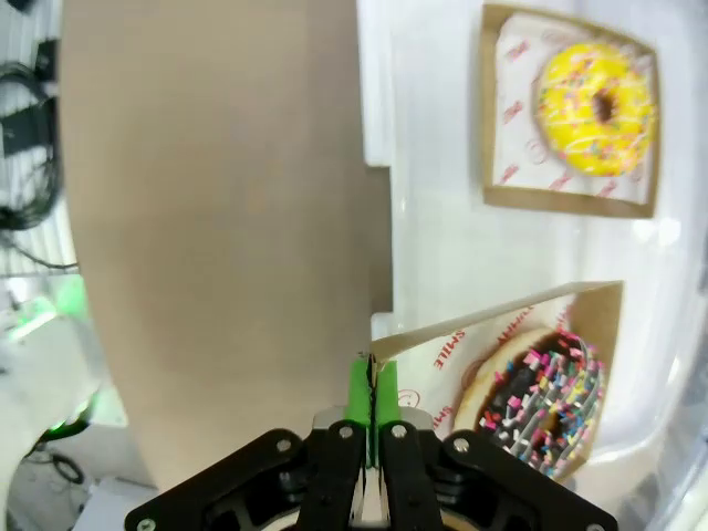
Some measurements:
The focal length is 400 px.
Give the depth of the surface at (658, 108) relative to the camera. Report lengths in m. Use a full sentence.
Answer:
The surface at (658, 108) sits 0.210 meters from the camera.
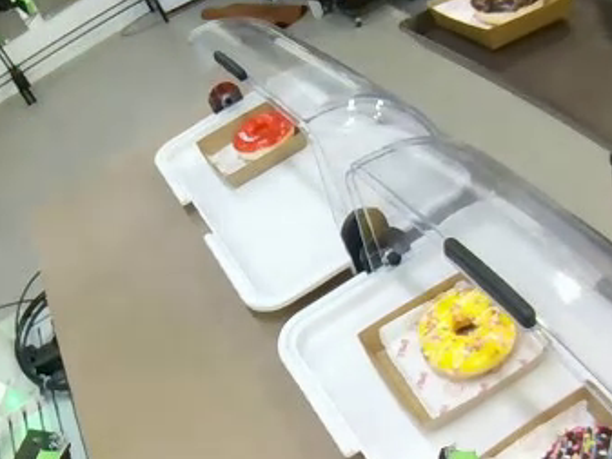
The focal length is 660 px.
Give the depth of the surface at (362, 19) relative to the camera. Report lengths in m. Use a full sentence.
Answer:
The surface at (362, 19) sits 3.160 meters from the camera.
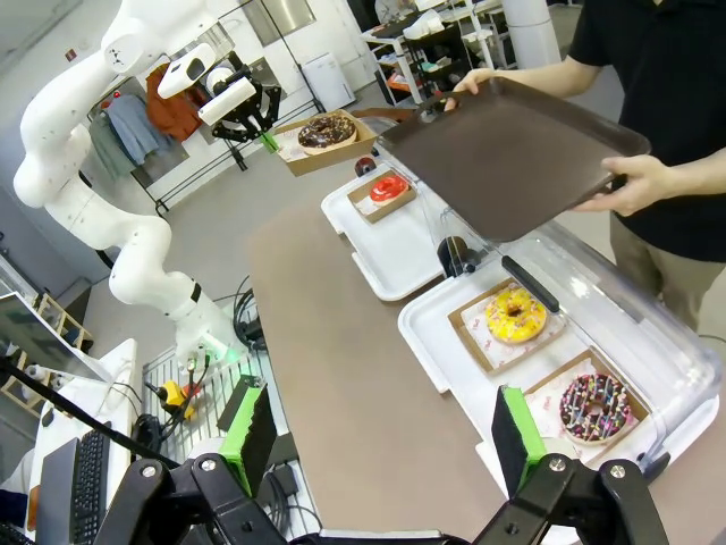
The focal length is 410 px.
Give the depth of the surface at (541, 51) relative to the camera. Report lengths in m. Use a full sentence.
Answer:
The surface at (541, 51) sits 2.701 meters from the camera.
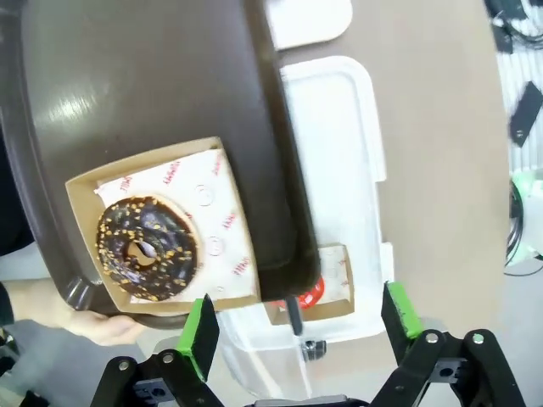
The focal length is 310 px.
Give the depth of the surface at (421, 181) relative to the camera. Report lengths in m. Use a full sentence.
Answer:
The surface at (421, 181) sits 0.430 meters from the camera.
